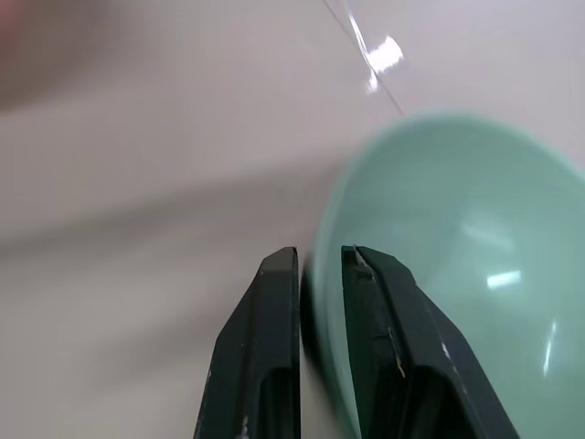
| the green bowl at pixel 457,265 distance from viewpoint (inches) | 5.7 |
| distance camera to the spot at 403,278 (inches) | 3.0 |
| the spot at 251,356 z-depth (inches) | 2.4 |
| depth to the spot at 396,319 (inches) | 2.6 |
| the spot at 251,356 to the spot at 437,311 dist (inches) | 1.4 |
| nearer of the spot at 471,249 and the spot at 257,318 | spot at 257,318 |
